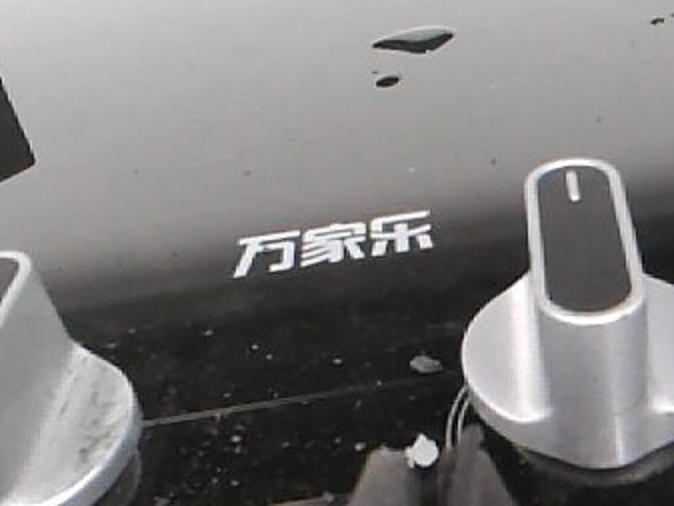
How far does the camera sit from the point at (309, 505)? Tell me briefly.

6.6 inches from the camera.

Distance from camera: which is greater, the point at (175, 421) or the point at (567, 497)? Answer in a sentence.

The point at (175, 421), it's more distant.

Not the pixel distance, the real one: how far is the point at (505, 479) from the point at (259, 473)? Tell me briefly.

Close to 1.7 inches.

Estimate the camera's range to the point at (289, 433). Answer in a sentence.

It's 7.1 inches away.

How much distance separates the camera from the point at (259, 473)? Tell me briefly.

Depth: 6.9 inches.

